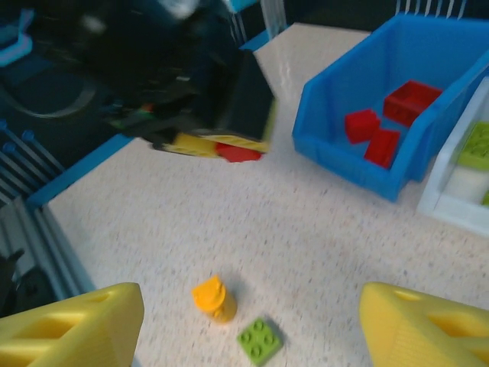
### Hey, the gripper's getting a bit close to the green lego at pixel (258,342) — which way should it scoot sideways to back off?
left

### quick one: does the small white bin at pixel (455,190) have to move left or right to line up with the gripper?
left

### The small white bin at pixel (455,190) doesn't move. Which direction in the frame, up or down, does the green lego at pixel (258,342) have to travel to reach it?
up

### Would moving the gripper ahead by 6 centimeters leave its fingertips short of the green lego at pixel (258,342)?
yes

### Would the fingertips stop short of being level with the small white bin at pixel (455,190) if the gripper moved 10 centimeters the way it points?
yes

